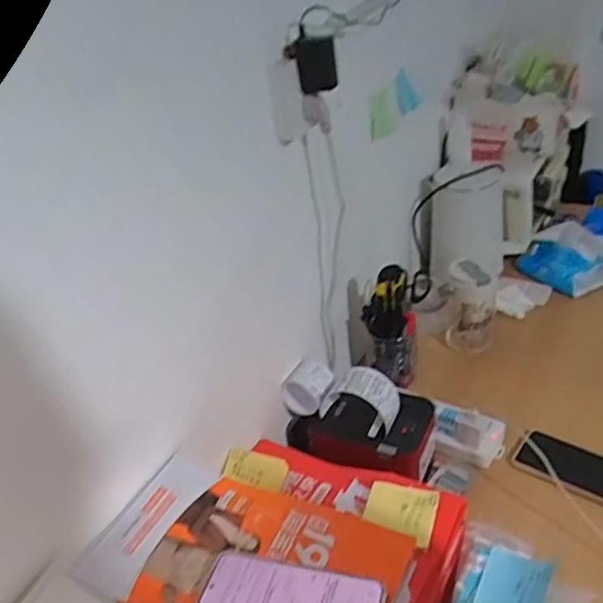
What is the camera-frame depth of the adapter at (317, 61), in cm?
76.8
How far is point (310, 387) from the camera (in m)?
0.882
